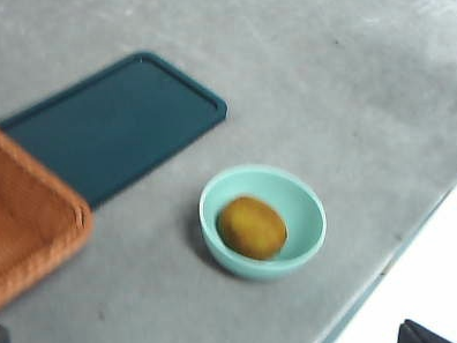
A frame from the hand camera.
Keeping the bowl at (272, 186) where it is, which way must the dark tray at (103, 132) be moved to reach it, right or left?
A: left
B: right
B

Does the dark tray at (103, 132) need to move down or up in the image so that it reaches the bowl at (272, 186)?
A: up
B: down
B

Can you confirm whether the bowl at (272, 186) is wider than 9cm?
A: Yes
B: No
A

